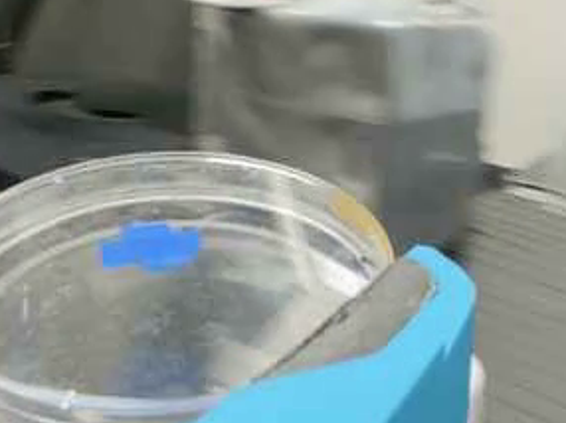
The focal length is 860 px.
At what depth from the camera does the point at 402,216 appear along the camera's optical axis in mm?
383

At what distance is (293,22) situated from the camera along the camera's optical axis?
0.357 metres

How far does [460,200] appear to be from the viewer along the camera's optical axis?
0.426 metres

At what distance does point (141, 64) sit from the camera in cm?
128.9

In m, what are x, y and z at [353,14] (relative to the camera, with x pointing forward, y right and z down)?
(0.342, 0.028, -0.079)

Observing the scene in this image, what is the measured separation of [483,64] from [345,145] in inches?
3.52

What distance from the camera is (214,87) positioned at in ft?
1.354

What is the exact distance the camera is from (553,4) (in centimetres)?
106.8

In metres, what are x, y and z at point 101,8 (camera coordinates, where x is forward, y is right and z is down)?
(1.250, -0.245, -0.282)

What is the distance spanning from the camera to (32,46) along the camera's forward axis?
1.233 metres

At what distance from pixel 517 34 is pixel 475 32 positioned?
2.554ft

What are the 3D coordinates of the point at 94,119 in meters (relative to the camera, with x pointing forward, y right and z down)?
(0.515, -0.105, -0.053)

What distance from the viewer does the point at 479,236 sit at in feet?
1.640

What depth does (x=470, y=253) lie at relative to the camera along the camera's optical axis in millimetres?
474
